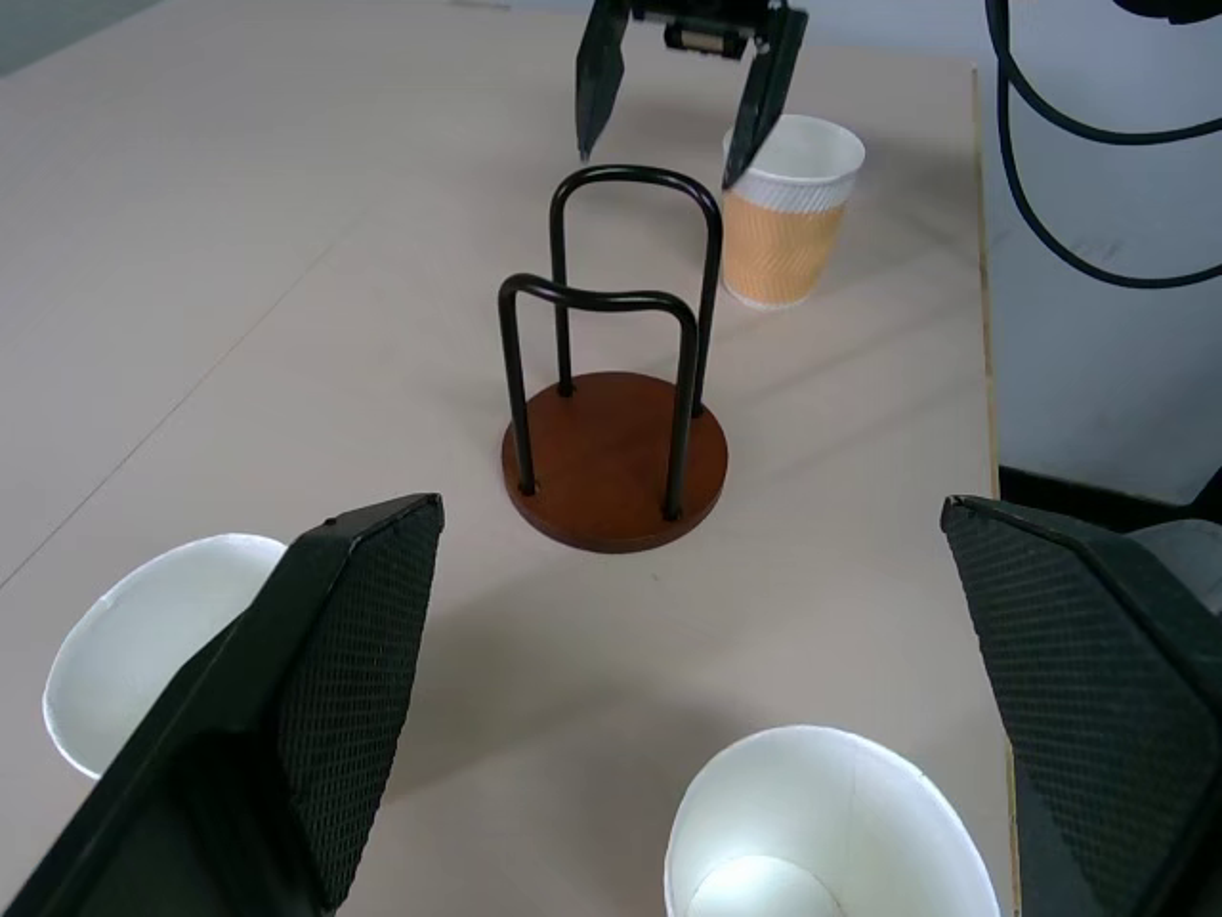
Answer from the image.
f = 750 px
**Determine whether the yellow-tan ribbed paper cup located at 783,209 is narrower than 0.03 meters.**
no

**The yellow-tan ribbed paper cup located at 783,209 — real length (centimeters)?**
10.4 centimeters

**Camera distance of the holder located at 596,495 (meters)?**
0.328 meters

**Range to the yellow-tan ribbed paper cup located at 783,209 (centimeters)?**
37.2 centimeters

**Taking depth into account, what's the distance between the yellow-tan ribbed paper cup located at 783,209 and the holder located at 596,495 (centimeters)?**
17.4 centimeters

